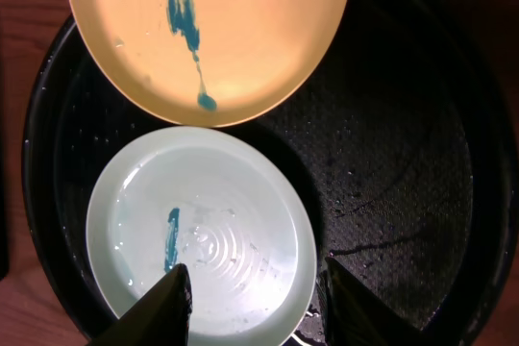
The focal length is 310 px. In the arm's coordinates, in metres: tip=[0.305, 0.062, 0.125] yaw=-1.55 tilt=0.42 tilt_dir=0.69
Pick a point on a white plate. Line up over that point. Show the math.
White plate: pixel (230, 239)
Going straight down, the gripper lands at: (296, 205)
Gap right in the picture ~ -0.051 m
Gap up in the picture ~ -0.032 m
Picture right, in the arm's axes = (cos(yaw), sin(yaw)) = (cos(-1.55), sin(-1.55)) = (0.021, -1.000)
Picture up, in the arm's axes = (-sin(yaw), cos(yaw)) = (1.000, 0.021)
Move = gap right * picture right + gap up * picture up = -0.051 * (0.021, -1.000) + (-0.032) * (1.000, 0.021) = (-0.033, 0.050) m
New position = tip + move = (0.305, 0.062) + (-0.033, 0.050) = (0.272, 0.112) m
Distance to move = sqrt((-0.033)**2 + 0.050**2) = 0.060 m
Lined up before the move (within 0.02 m)? 0.060 >= 0.02, so no
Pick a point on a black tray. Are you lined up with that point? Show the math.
Black tray: pixel (404, 144)
Going straight down, the gripper lands at: (296, 205)
Gap right in the picture ~ 0.067 m
Gap up in the picture ~ 0.041 m
Picture right, in the arm's axes = (cos(yaw), sin(yaw)) = (cos(-1.55), sin(-1.55)) = (0.021, -1.000)
Picture up, in the arm's axes = (-sin(yaw), cos(yaw)) = (1.000, 0.021)
Move = gap right * picture right + gap up * picture up = 0.067 * (0.021, -1.000) + 0.041 * (1.000, 0.021) = (0.042, -0.066) m
New position = tip + move = (0.305, 0.062) + (0.042, -0.066) = (0.347, -0.004) m
Distance to move = sqrt(0.042**2 + (-0.066)**2) = 0.078 m
Lined up (within 0.02 m)? 0.078 >= 0.02, so no
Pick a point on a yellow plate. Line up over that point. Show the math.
Yellow plate: pixel (250, 48)
Going straight down, the gripper lands at: (296, 205)
Gap right in the picture ~ -0.032 m
Gap up in the picture ~ 0.105 m
Picture right, in the arm's axes = (cos(yaw), sin(yaw)) = (cos(-1.55), sin(-1.55)) = (0.021, -1.000)
Picture up, in the arm's axes = (-sin(yaw), cos(yaw)) = (1.000, 0.021)
Move = gap right * picture right + gap up * picture up = -0.032 * (0.021, -1.000) + 0.105 * (1.000, 0.021) = (0.104, 0.034) m
New position = tip + move = (0.305, 0.062) + (0.104, 0.034) = (0.409, 0.096) m
Distance to move = sqrt(0.104**2 + 0.034**2) = 0.109 m
Lined up before the move (within 0.02 m)? 0.109 >= 0.02, so no
